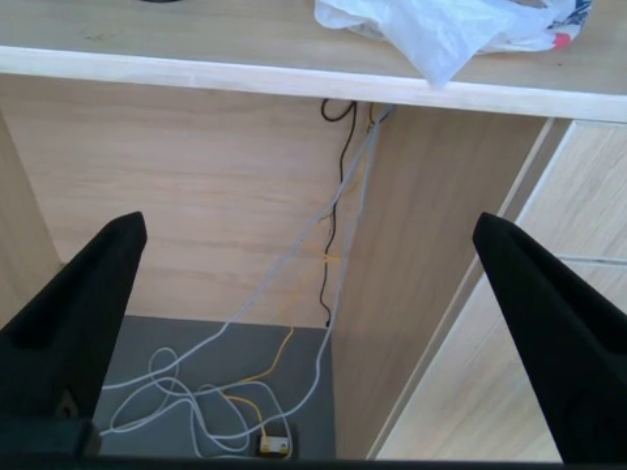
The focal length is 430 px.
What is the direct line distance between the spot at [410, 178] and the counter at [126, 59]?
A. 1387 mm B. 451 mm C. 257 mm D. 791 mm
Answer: B.
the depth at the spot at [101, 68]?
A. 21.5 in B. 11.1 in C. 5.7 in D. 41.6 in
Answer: B.
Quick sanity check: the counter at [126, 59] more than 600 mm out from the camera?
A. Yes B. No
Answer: B.
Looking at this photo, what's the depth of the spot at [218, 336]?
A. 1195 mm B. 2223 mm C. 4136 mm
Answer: A.
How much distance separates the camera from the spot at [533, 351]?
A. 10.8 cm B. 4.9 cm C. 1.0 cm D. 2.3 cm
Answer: A.
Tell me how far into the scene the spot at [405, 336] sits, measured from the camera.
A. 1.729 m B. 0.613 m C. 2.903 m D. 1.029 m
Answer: B.
